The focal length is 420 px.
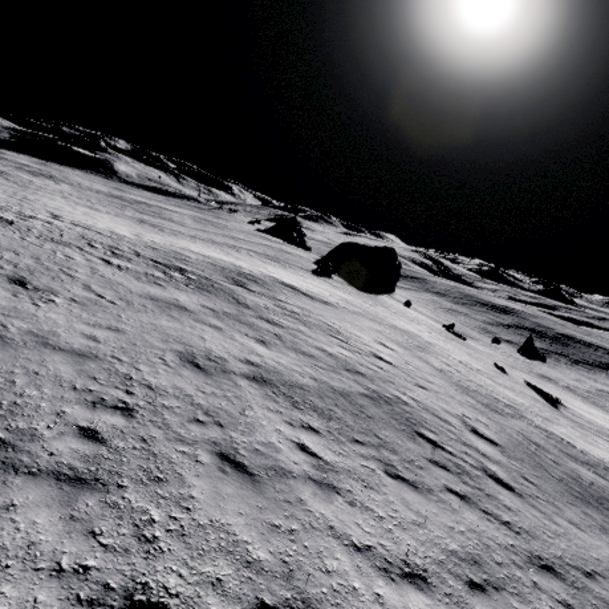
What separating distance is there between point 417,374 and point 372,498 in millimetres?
11169

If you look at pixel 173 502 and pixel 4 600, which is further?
pixel 173 502

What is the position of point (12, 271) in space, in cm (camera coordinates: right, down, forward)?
(-893, -93, 1348)

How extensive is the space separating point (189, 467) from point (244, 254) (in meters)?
36.4

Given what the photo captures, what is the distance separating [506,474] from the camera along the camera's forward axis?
40.0 feet

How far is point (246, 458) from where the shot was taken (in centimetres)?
766

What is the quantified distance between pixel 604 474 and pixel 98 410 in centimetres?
1870

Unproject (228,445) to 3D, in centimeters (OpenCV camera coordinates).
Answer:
(-143, 271, 789)

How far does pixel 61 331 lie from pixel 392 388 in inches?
411

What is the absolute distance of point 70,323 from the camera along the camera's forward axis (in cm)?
1093

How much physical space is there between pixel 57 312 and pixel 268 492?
7.90m

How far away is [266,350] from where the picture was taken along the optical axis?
14126mm

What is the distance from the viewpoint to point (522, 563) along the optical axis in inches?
317

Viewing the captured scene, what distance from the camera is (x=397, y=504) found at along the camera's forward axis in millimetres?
8161

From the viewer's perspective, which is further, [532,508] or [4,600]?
[532,508]

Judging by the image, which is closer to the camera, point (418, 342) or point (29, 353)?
point (29, 353)

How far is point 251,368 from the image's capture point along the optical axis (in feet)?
39.3

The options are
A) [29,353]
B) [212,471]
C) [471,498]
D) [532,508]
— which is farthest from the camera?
[532,508]

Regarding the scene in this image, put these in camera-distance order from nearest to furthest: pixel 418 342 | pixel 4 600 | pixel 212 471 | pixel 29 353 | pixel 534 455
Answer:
pixel 4 600, pixel 212 471, pixel 29 353, pixel 534 455, pixel 418 342

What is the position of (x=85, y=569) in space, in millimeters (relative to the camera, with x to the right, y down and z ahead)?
(-2452, 2987, 4549)

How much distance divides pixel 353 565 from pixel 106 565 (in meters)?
3.40

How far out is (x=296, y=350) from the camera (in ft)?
50.3

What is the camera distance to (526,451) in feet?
48.8
